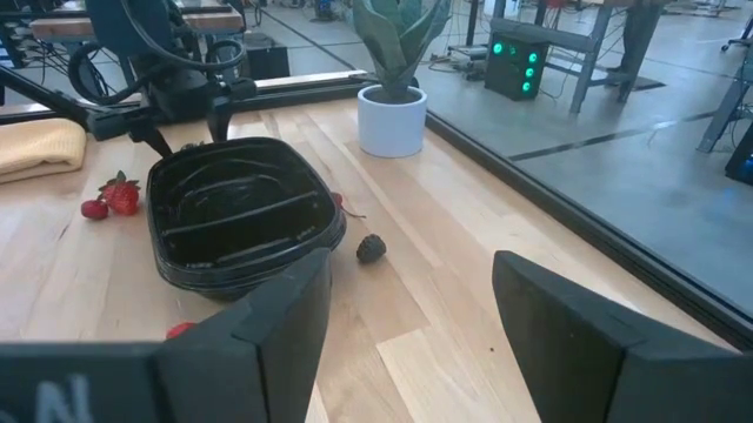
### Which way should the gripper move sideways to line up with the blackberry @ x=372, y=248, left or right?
left

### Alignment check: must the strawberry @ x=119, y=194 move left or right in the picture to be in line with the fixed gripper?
right

